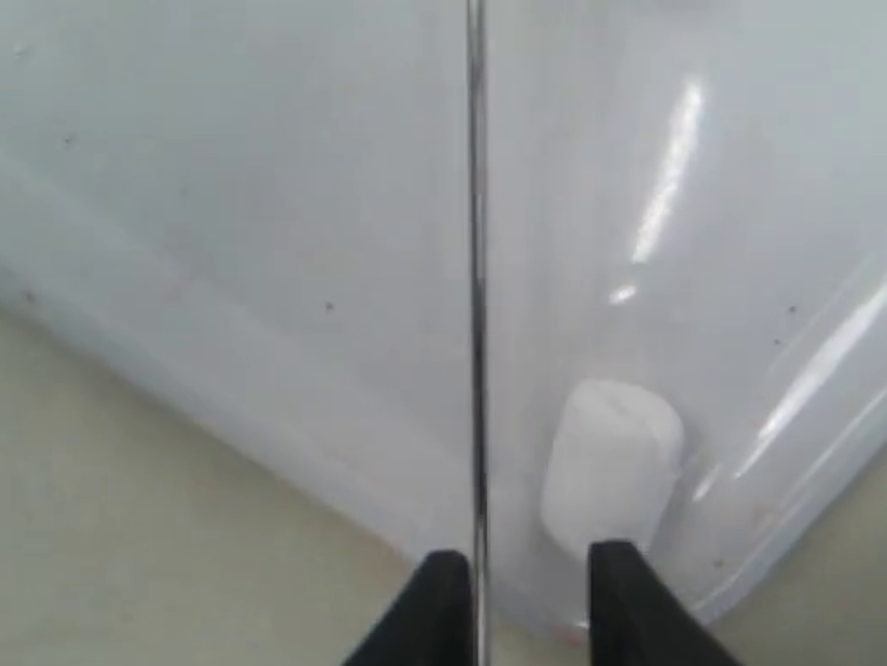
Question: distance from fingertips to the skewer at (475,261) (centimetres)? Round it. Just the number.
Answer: 6

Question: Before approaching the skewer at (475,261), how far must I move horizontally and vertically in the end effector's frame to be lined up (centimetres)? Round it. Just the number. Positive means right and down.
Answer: [-1, -4]

